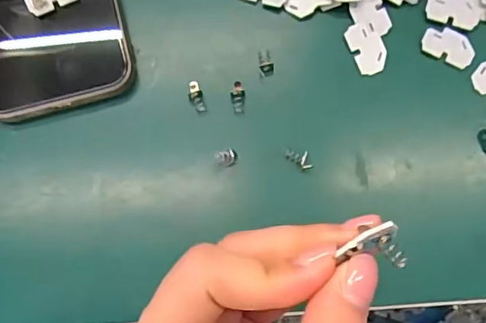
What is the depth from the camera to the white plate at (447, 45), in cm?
25.6
